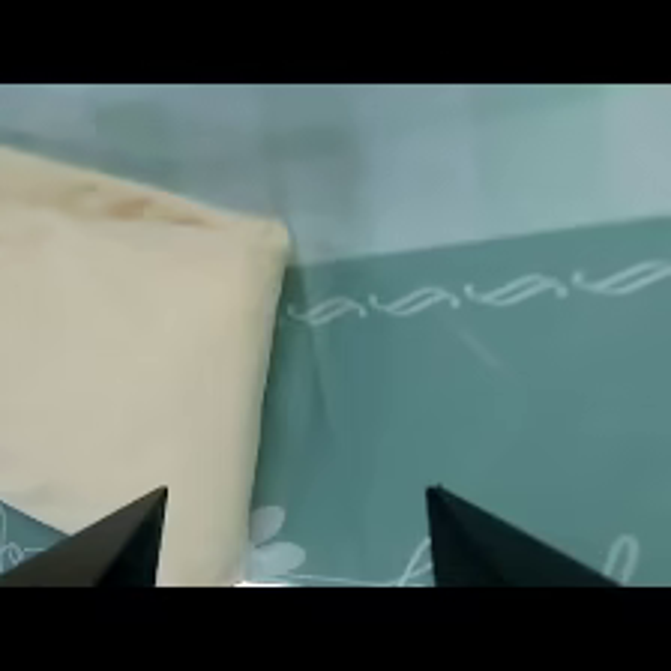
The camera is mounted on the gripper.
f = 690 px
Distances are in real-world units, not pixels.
| est. distance the spot at (570, 304) to the spot at (274, 145) | 0.126 metres |
| deeper object, the spot at (600, 166) vs the spot at (304, 399) | the spot at (304, 399) |
| the spot at (522, 109) distance to camera | 0.224 metres |
| distance camera to the spot at (274, 145) | 0.268 metres |
